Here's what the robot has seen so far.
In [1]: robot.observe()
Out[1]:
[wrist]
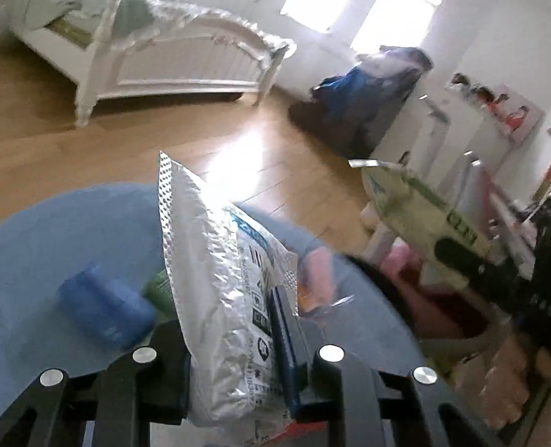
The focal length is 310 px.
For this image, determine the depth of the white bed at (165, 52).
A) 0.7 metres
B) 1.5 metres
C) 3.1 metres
B
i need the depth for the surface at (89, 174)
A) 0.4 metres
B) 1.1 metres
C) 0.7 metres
B
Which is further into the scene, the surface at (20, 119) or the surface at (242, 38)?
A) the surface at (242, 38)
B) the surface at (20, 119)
A
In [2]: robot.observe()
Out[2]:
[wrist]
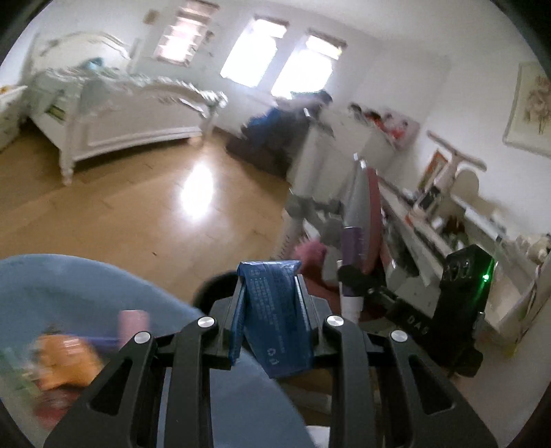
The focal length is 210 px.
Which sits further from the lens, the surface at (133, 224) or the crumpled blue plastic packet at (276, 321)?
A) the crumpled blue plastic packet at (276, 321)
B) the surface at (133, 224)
B
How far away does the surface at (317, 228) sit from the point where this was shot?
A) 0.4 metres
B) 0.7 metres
B
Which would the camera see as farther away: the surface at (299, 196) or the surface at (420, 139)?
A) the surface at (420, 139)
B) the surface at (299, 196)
A
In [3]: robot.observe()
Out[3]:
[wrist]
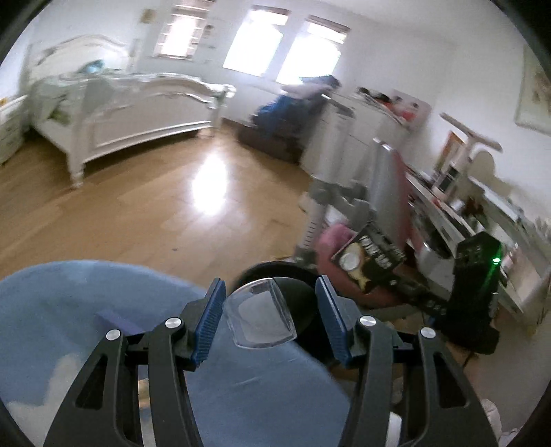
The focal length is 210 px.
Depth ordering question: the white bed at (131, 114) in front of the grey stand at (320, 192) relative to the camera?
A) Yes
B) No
B
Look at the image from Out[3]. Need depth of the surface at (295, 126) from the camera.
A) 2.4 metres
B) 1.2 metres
A
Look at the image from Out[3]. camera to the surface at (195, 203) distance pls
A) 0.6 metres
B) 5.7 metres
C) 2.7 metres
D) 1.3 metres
D
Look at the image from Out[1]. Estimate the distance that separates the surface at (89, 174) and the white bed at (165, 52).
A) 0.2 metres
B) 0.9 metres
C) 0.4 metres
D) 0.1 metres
B
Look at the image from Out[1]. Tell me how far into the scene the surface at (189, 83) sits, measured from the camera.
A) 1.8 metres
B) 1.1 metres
A
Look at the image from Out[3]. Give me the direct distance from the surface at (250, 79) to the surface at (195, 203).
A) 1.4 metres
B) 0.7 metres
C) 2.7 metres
C
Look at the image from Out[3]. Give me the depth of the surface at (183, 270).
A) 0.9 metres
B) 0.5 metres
A
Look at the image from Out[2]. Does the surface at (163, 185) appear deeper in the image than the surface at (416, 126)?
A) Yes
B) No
B
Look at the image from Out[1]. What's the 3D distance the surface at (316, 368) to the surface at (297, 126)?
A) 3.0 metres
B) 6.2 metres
A
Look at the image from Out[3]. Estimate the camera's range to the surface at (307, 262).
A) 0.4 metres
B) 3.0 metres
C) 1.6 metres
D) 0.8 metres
D
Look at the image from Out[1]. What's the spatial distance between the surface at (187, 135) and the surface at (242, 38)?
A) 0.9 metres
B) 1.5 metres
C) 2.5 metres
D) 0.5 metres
A
